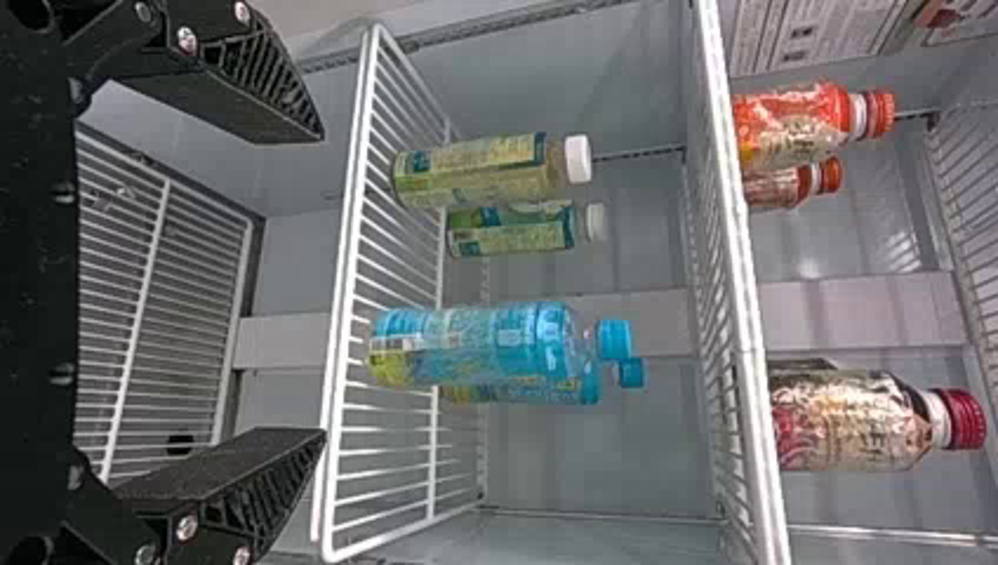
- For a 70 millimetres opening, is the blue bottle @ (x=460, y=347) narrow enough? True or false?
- true
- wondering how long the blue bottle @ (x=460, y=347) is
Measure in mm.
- 201 millimetres
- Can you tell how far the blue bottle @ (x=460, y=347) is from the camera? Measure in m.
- 0.38 metres
